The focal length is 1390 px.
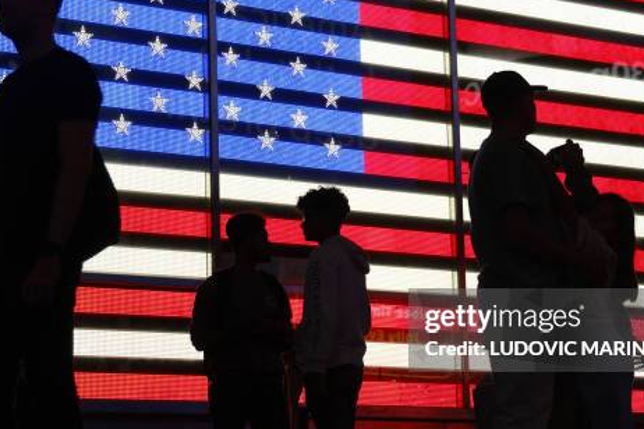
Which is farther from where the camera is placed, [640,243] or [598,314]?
[640,243]

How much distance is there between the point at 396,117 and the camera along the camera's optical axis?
9.39 meters

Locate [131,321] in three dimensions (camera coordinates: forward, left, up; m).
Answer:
(8.12, 1.11, -0.62)

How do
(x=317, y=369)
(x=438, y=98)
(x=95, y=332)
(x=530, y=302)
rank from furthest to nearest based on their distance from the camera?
(x=438, y=98) > (x=95, y=332) > (x=317, y=369) > (x=530, y=302)

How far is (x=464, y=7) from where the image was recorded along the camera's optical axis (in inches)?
388

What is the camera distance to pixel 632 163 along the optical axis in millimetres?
10382

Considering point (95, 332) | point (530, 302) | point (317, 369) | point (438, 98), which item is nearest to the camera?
point (530, 302)

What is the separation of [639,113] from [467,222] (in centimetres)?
180

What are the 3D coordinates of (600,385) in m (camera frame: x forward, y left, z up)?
(5.21, -1.04, -0.64)

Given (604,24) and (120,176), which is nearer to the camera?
(120,176)

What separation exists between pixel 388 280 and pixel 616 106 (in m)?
2.48

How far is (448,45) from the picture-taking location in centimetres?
974

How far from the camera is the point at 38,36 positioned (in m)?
4.20

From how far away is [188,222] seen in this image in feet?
27.8

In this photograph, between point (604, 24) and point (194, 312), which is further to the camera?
point (604, 24)

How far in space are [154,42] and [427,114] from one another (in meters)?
2.05

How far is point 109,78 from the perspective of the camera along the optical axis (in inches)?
328

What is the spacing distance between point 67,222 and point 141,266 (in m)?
4.34

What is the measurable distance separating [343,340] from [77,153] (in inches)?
117

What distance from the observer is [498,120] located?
494cm

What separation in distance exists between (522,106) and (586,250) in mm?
578

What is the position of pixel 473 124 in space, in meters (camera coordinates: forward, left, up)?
(9.81, -1.07, 0.63)

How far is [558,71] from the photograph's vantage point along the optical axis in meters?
10.2
